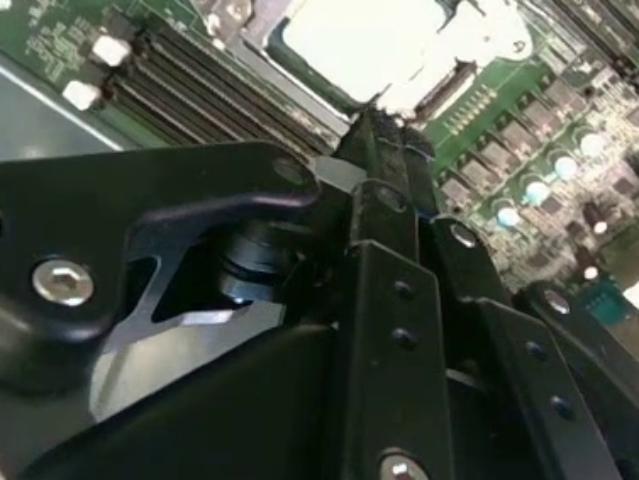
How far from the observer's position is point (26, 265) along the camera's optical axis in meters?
0.070

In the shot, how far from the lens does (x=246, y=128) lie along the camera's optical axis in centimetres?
24.6

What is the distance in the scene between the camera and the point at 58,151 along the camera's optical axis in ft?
0.746

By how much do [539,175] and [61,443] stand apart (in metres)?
0.222

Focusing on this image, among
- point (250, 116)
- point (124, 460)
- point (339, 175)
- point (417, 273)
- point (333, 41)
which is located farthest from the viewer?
point (250, 116)

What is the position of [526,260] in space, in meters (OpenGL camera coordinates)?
(0.085, -0.008, -0.277)

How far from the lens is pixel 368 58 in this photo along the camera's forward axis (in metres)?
0.222

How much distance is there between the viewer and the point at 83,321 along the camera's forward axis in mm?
68

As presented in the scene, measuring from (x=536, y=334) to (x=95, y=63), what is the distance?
0.176m

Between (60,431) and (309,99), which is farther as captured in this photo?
(309,99)

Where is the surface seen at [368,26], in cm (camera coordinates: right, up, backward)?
(1.6, 7.0, -21.5)

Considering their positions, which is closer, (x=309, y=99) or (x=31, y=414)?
(x=31, y=414)

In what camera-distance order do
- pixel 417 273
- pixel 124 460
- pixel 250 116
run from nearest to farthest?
pixel 124 460 → pixel 417 273 → pixel 250 116

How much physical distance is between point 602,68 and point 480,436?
18.5cm

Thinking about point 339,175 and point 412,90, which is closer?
point 339,175

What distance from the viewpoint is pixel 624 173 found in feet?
0.827

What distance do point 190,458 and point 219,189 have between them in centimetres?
4.3

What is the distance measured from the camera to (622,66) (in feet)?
0.728

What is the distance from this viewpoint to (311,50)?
221 mm

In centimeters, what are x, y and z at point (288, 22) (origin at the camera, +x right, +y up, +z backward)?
(-1.0, 7.2, -21.9)

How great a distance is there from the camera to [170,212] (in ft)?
0.292

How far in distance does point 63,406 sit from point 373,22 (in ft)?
0.570

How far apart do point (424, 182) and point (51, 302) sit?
0.295 ft
